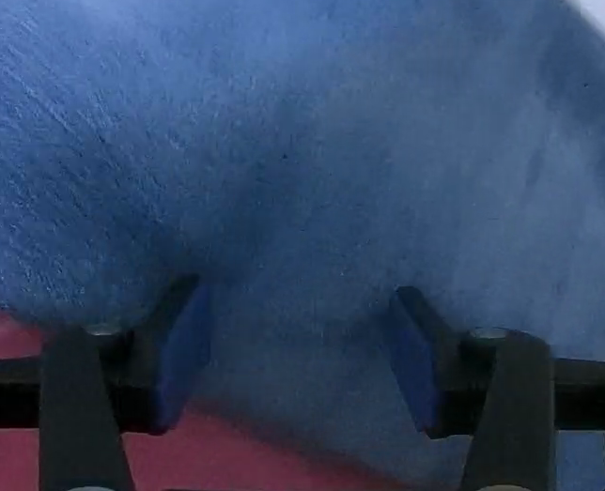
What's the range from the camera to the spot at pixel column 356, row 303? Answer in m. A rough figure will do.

about 0.15 metres

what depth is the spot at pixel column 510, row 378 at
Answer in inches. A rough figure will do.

about 4 inches

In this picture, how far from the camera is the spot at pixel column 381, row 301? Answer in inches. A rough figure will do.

about 6 inches

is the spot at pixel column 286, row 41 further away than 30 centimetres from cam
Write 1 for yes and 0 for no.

0

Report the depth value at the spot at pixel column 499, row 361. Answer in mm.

about 95 millimetres

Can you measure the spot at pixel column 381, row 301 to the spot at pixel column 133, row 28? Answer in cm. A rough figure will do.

about 8 centimetres

